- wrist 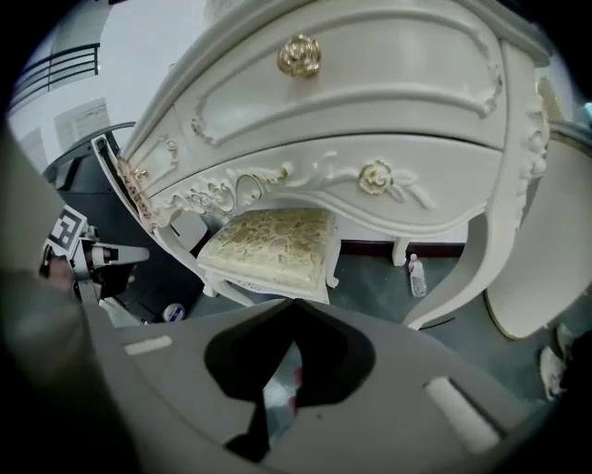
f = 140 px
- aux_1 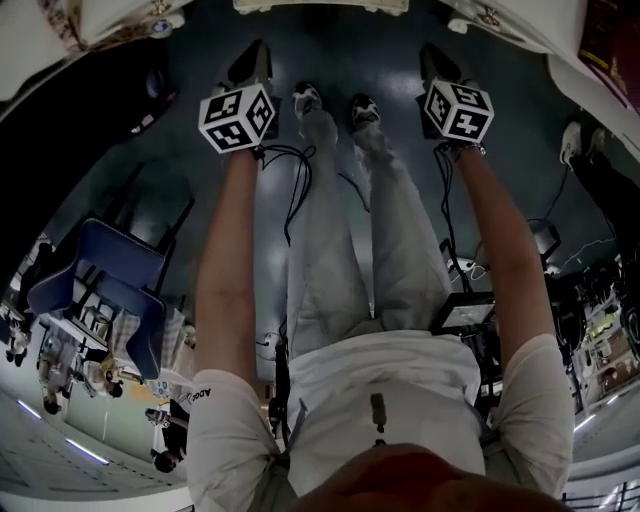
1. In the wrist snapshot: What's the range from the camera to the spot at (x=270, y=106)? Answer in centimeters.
approx. 9.9 centimetres
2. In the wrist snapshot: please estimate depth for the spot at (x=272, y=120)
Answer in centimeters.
approx. 10.8 centimetres
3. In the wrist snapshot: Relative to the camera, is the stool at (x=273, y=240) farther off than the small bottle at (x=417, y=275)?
no
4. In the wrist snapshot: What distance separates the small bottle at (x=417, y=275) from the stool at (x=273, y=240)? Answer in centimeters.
approx. 67.7 centimetres
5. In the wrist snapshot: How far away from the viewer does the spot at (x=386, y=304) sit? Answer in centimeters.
approx. 50.1 centimetres
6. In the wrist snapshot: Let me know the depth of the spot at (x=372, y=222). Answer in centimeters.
approx. 13.3 centimetres
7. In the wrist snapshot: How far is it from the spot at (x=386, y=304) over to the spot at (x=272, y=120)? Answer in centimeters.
approx. 69.2 centimetres
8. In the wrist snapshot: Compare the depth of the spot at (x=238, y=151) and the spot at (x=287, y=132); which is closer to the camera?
the spot at (x=287, y=132)
